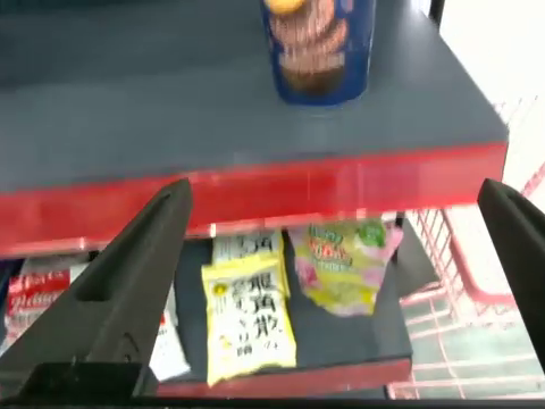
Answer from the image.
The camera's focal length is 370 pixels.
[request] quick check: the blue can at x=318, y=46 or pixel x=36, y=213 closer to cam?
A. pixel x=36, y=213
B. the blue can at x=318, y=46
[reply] B
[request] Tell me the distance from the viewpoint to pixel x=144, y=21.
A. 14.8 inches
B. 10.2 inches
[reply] A
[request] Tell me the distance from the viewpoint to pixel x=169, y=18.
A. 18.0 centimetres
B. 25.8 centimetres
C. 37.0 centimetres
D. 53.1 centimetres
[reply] C
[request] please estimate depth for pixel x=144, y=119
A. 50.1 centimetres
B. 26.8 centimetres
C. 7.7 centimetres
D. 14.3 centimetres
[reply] B
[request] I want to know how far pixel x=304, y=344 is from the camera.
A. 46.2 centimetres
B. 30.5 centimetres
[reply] A
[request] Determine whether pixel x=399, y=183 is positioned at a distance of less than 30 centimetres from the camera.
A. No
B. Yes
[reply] B
